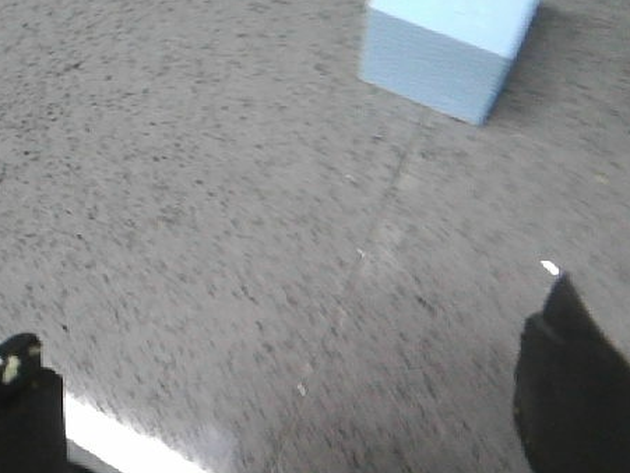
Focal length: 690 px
1. If I'm looking through this camera, how far away is pixel column 351, row 282? [inches] Leave out the unit.
11.8
2. If I'm looking through this camera, how far away is pixel column 115, row 371? [inches] Leave out the unit.
11.3
3. If I'm looking through this camera, how far away is pixel column 592, row 297? [inches] Leave out the unit.
11.8
4. If I'm looking through this camera, how far away is pixel column 171, row 156? [inches] Leave out the unit.
12.4
5. If I'm looking through this camera, how far away is pixel column 507, row 274? [inches] Leave out the unit.
11.9
